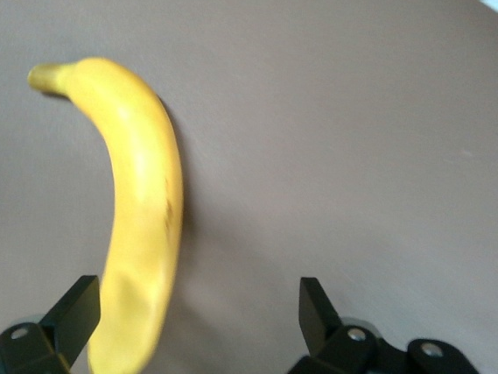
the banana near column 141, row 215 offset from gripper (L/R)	3.0 centimeters left.
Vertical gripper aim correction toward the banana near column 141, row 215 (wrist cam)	Up.
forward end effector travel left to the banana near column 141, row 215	0.9 centimeters.
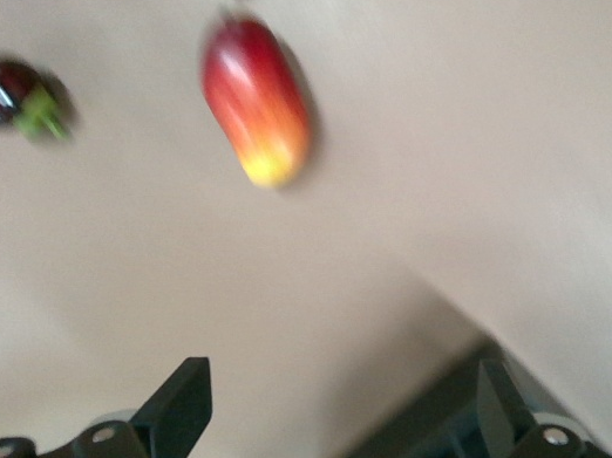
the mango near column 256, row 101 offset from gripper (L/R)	7.1 centimeters left.
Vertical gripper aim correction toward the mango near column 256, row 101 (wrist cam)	Up.
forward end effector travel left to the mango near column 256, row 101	16.3 centimeters.
